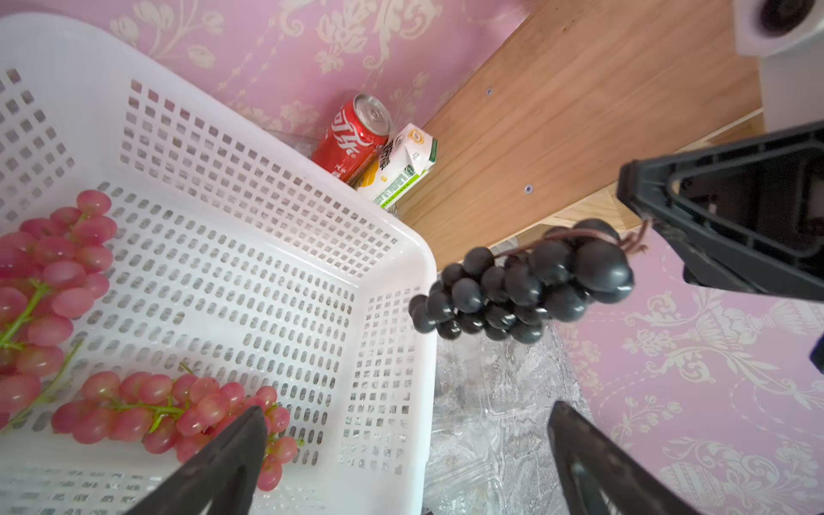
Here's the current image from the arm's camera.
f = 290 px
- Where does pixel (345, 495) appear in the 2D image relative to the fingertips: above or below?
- below
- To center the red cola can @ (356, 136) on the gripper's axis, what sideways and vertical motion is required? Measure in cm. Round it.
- left by 6 cm, up by 5 cm
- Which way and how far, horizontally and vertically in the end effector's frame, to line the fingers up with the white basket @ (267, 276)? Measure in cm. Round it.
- left by 15 cm, down by 7 cm
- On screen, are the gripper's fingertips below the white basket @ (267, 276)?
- yes
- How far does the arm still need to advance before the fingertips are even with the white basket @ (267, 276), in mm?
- 201 mm
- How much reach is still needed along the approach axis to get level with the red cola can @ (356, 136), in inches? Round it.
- 12 in
